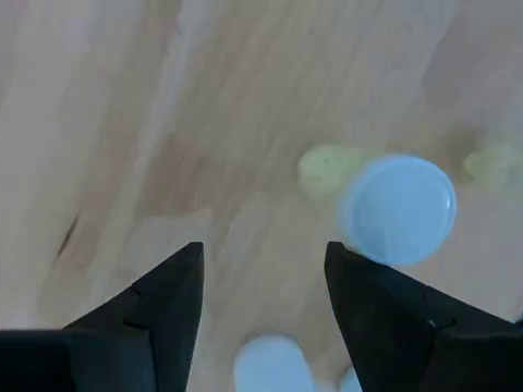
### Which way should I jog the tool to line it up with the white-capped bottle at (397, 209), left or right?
right

